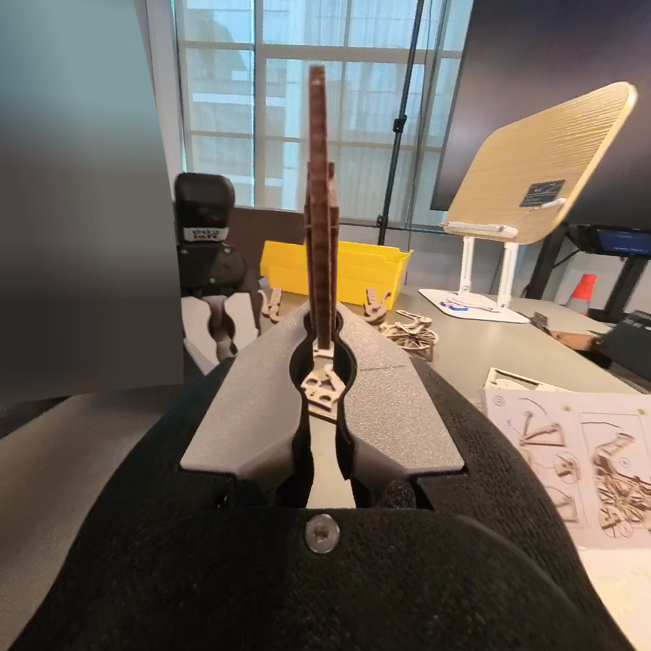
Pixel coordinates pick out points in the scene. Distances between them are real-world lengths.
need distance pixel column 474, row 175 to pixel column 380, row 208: It's about 229 cm.
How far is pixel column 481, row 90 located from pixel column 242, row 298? Straight line: 158 cm.
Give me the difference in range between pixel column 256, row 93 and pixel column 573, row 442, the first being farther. My estimate is 255 cm.
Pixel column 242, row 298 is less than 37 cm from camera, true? yep
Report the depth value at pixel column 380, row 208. Close to 285 cm.
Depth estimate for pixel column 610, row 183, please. 130 cm or so.
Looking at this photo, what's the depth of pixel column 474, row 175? Estimated at 70 cm.
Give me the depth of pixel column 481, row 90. Roughly 128 cm from the viewpoint.
